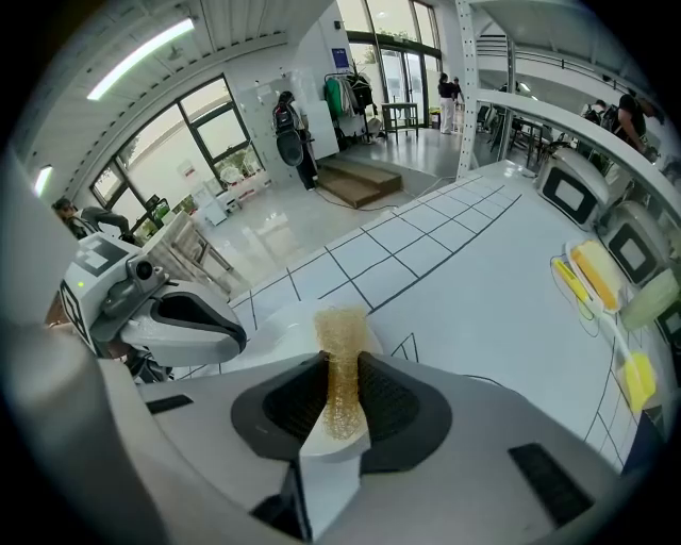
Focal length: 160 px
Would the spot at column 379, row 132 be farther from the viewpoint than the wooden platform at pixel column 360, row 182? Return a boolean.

True

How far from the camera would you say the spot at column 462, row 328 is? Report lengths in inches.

It's roughly 5.4 in from the lens.

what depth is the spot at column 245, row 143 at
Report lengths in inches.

The camera is 89.3 in from the spot at column 245, row 143.

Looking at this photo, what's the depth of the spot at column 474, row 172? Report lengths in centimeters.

I'd estimate 54.3 cm.

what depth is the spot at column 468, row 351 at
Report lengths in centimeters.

About 12.3 cm.

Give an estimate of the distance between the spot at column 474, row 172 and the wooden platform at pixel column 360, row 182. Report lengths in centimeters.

My estimate is 157.6 cm.

